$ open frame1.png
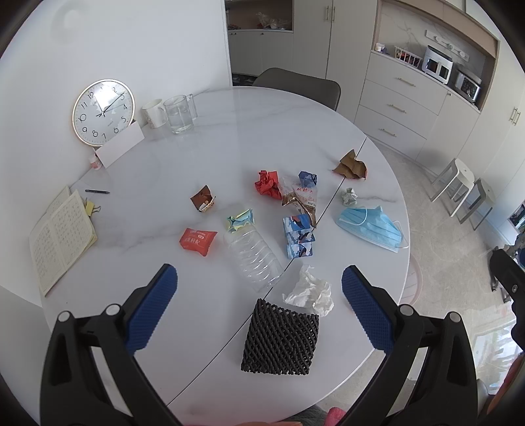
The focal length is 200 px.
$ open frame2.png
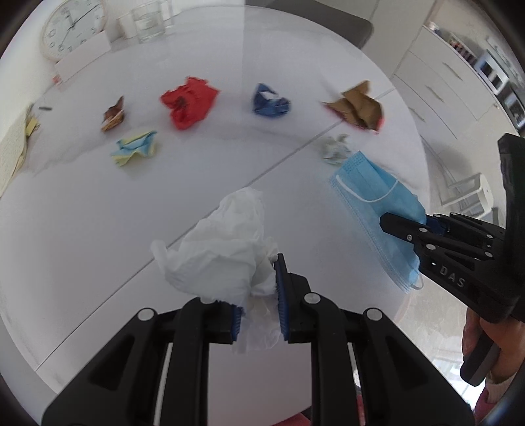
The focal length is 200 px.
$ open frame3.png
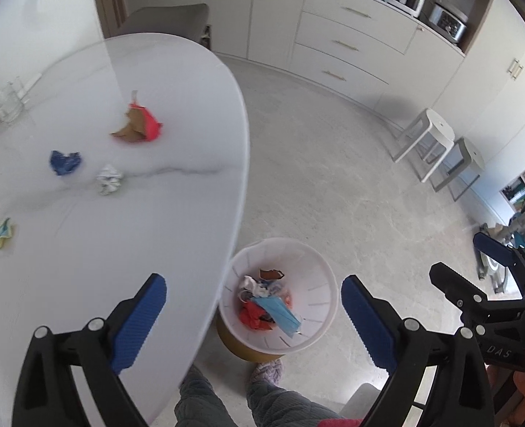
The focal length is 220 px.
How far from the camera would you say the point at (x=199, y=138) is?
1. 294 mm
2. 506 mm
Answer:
1
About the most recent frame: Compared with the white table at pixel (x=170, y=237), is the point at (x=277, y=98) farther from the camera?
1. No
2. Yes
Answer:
2
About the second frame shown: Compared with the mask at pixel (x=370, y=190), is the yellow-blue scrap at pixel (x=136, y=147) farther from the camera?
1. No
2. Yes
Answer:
2
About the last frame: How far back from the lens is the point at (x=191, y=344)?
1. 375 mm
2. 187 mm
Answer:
2
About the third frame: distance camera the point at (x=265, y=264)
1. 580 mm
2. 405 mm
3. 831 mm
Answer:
1
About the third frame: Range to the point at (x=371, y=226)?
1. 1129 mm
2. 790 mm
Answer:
1
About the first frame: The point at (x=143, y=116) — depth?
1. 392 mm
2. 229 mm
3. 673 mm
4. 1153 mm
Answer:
3
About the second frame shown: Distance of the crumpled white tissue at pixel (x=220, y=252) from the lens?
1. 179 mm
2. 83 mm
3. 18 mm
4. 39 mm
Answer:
2
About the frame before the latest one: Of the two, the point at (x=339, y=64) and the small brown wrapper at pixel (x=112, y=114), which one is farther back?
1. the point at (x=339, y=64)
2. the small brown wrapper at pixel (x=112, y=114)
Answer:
1
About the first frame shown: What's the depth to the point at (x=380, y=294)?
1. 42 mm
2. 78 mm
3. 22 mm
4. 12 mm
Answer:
2
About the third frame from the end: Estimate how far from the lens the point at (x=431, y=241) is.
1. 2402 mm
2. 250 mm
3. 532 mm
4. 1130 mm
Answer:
4
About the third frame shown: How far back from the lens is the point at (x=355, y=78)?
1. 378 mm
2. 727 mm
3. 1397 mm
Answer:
3
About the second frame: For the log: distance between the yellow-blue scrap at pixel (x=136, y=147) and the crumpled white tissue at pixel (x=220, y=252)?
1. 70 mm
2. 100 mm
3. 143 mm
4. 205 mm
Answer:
4
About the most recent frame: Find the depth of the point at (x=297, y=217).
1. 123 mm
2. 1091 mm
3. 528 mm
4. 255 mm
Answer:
2
